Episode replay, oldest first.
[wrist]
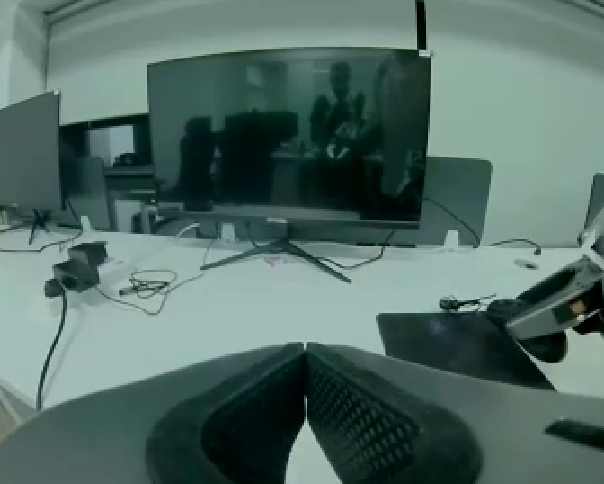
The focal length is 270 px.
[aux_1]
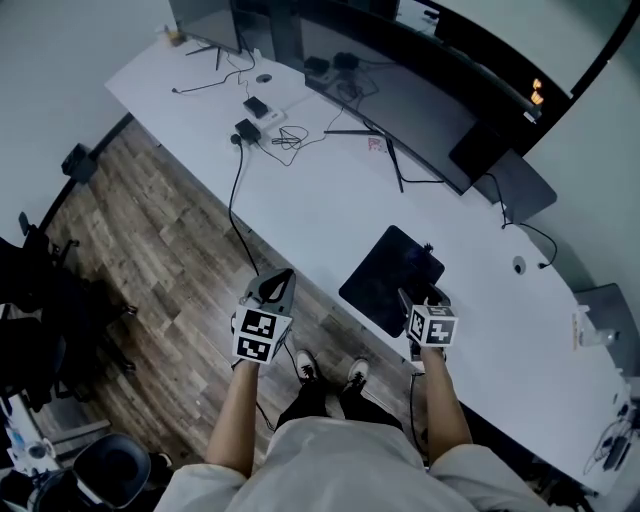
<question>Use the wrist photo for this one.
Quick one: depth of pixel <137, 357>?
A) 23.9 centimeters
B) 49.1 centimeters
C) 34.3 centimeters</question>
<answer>C</answer>
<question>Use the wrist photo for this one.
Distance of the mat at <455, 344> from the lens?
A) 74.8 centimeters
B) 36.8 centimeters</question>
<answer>B</answer>
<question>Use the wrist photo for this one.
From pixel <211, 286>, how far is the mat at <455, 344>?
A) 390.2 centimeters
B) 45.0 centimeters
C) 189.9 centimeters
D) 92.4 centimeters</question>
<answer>B</answer>
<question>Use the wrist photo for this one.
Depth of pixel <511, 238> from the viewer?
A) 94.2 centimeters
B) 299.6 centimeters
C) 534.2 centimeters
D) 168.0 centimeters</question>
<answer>A</answer>
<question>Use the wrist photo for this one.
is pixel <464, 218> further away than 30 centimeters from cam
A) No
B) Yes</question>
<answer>B</answer>
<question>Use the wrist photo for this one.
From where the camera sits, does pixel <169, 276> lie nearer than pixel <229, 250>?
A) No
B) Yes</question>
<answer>B</answer>
